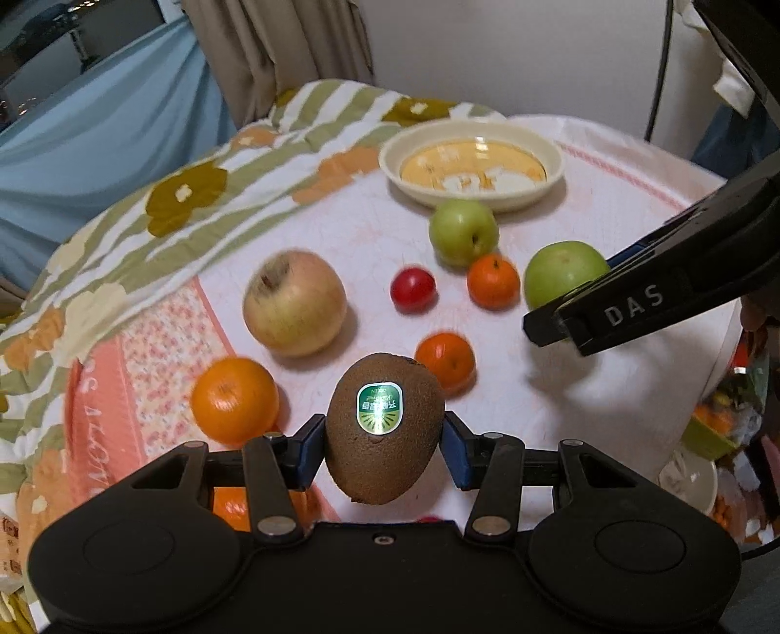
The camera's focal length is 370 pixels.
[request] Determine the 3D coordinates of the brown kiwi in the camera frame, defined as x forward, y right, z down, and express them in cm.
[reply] [12.6, -0.2, 4.1]
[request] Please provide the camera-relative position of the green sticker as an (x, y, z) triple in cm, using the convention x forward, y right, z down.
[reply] [13.3, -0.1, 2.3]
